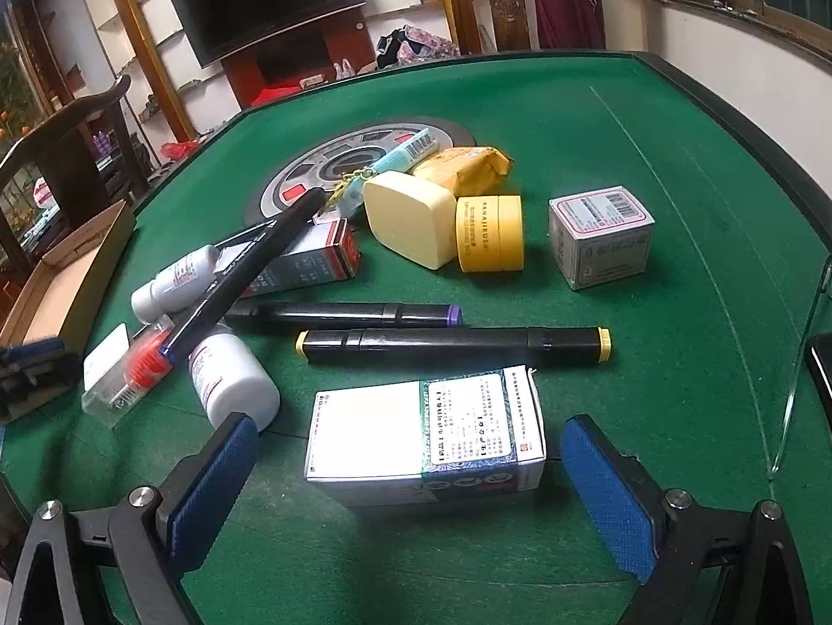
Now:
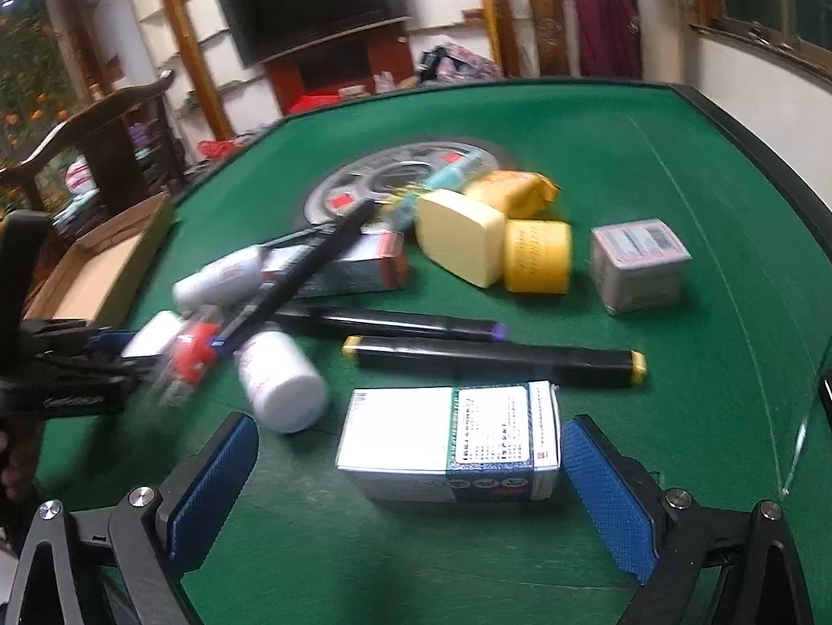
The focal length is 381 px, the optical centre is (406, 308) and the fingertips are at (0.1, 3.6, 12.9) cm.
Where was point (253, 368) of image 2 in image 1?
[204, 373]
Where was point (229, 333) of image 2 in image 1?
[176, 339]
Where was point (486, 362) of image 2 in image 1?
[443, 350]
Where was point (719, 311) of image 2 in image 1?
[690, 278]
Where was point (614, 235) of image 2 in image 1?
[572, 205]
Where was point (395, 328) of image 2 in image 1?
[345, 319]
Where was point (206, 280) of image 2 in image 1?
[160, 286]
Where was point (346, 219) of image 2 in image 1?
[294, 210]
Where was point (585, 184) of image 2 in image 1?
[542, 156]
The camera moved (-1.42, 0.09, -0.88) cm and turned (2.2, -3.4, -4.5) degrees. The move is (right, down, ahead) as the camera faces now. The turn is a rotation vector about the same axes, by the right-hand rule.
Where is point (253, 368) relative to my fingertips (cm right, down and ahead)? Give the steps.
Same point in image 1: (204, 373)
Lens distortion: too large to triangulate
Depth ≈ 17.2 cm
Right of the camera ≈ -7.4 cm
Down from the camera ≈ 2.9 cm
From the fingertips = (right, down, depth) − fingertips = (-7.4, 2.9, 17.2) − (0.1, 3.6, 12.9) = (-7.5, -0.7, 4.3) cm
Between the fingers? no
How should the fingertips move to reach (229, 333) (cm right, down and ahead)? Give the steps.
Same point in image 1: (176, 339)
Lens distortion: too large to triangulate
Depth ≈ 18.8 cm
Right of the camera ≈ -9.5 cm
Down from the camera ≈ 1.4 cm
From the fingertips = (right, down, depth) − fingertips = (-9.5, 1.4, 18.8) − (0.1, 3.6, 12.9) = (-9.6, -2.2, 5.9) cm
Between the fingers? no
